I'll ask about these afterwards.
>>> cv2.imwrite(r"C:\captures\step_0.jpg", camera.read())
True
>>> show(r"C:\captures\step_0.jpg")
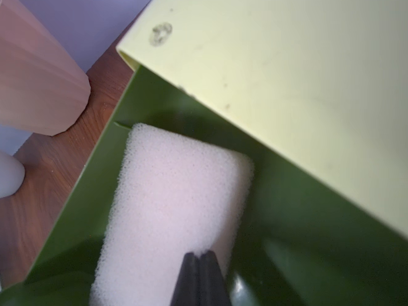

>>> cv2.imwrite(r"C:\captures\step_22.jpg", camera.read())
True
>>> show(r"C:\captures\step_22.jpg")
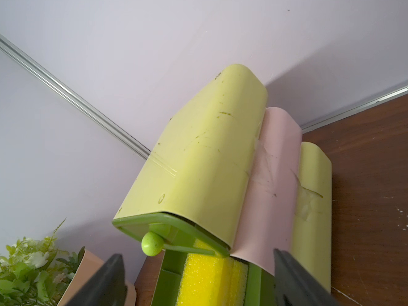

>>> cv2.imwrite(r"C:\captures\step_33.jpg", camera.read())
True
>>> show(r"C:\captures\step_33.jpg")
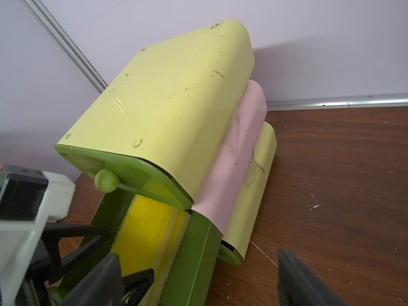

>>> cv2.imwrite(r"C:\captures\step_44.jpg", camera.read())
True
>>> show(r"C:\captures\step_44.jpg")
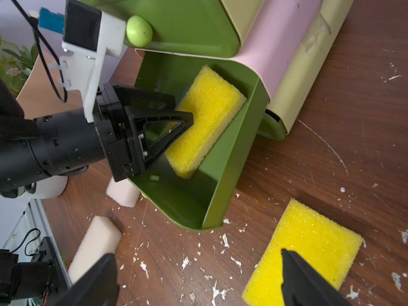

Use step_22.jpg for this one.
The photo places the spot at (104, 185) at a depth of 710 mm.
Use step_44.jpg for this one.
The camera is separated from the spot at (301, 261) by 88 mm.
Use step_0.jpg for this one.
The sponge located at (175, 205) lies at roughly 105 mm from the camera.
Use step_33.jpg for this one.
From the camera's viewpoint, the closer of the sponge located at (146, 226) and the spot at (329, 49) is the sponge located at (146, 226).
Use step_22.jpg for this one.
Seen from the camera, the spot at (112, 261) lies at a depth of 81 mm.
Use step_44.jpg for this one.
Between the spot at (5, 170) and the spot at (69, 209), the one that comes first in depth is the spot at (5, 170).
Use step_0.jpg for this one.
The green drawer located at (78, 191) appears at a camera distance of 119 mm.
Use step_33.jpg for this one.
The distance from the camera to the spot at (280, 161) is 396 mm.
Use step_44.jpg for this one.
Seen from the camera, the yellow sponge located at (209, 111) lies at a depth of 247 mm.
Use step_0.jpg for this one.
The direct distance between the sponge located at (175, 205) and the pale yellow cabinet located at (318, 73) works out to 79 mm.
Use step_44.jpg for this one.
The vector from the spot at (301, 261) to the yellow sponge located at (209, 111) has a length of 185 mm.
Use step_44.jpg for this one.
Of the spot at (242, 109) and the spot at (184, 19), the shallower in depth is the spot at (184, 19).
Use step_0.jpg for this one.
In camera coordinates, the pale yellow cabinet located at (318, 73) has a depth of 65 mm.
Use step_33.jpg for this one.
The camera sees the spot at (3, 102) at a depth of 522 mm.
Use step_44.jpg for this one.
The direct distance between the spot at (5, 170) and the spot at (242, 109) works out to 247 mm.
